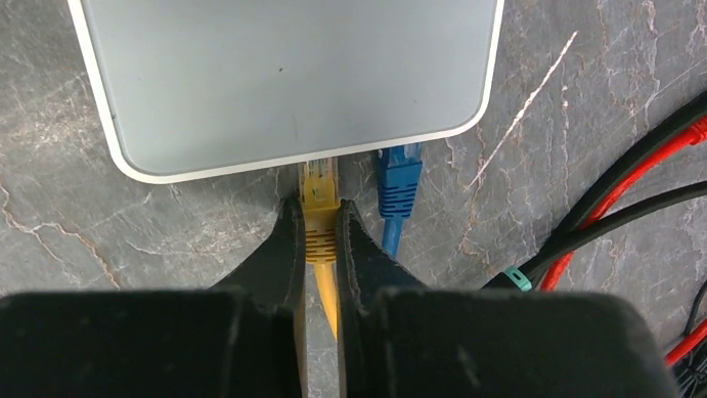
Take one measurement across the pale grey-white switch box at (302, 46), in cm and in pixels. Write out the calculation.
Actual size: about 10.3 cm
Edges: (81, 46), (495, 46)
Apparent size = 495 - 81 = 414 px
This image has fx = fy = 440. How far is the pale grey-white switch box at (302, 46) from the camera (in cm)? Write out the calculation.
Distance = focal length * actual size / apparent size = 440 * 10.3 / 414 = 10.9 cm
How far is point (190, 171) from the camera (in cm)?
11.5
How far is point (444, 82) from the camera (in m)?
0.12
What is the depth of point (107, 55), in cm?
9.7
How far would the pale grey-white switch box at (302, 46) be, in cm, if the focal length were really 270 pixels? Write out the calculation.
Distance = focal length * actual size / apparent size = 270 * 10.3 / 414 = 6.7 cm
